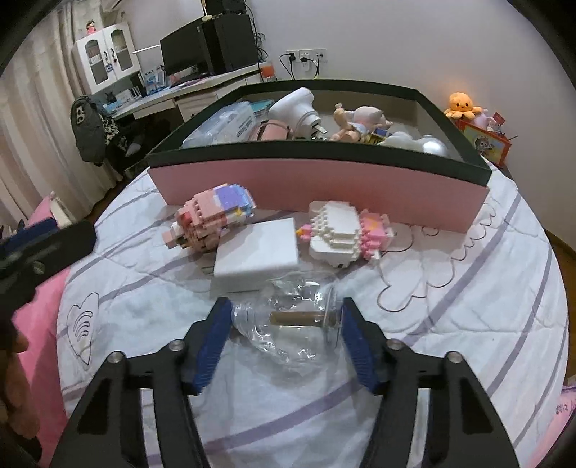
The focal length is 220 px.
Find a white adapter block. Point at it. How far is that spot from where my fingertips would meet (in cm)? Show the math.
Where the fingertips would meet: pixel (285, 308), depth ~ 12.9 cm
White adapter block: pixel (255, 254), depth ~ 12.6 cm
Forward = object depth - fingertip depth = 12.6 - 12.9 = -0.3 cm
Right of the fingertips ~ -1.7 cm
Down from the fingertips ~ -3.2 cm
Straight-line distance = sqrt(forward**2 + right**2 + down**2) = sqrt((-0.3)**2 + (-1.7)**2 + (-3.2)**2) = 3.6 cm
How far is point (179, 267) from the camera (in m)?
0.150
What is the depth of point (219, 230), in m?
0.139
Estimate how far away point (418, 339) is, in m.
0.098
